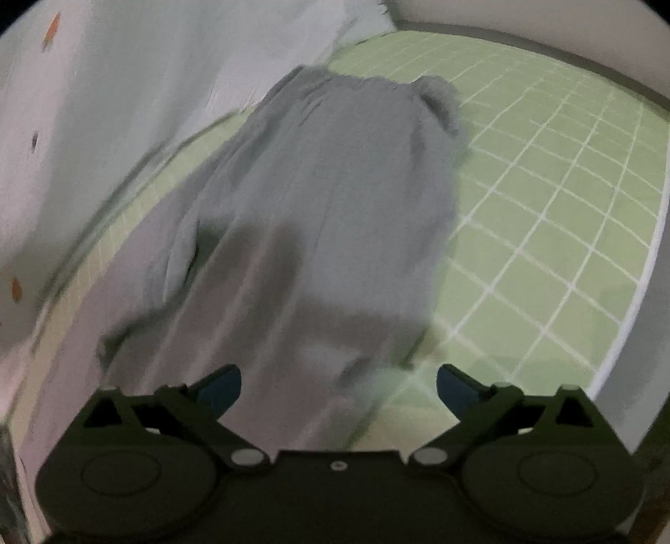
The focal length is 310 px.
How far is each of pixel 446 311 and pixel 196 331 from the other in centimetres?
20.9

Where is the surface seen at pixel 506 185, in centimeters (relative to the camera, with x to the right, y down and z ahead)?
(13.4, -8.7, 22.0)

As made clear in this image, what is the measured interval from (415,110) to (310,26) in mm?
331

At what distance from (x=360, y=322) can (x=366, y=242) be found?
0.063 metres

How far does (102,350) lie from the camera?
0.300 meters

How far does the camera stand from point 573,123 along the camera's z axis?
223mm

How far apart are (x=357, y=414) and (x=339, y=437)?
19mm

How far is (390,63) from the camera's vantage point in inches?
14.73

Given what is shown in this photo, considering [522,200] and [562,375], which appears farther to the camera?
[522,200]

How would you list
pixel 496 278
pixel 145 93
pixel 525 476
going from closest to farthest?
1. pixel 525 476
2. pixel 496 278
3. pixel 145 93

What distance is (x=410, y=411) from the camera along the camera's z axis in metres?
0.177

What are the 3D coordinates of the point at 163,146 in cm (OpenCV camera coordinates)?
(-31.3, -25.7, 44.2)

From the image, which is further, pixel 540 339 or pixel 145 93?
pixel 145 93

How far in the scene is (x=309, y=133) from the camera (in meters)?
0.333

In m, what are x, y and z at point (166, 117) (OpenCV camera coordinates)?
(-0.300, -0.299, 0.413)

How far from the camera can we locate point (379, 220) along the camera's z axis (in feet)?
0.791

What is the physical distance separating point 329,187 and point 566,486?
0.911 ft

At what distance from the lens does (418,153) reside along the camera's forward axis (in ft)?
0.858

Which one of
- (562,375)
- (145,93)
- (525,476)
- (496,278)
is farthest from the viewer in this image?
(145,93)

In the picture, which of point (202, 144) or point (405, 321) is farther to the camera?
point (202, 144)

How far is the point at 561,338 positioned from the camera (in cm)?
16.0

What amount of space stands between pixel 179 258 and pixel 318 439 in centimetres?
24.6

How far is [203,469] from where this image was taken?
4.9 cm
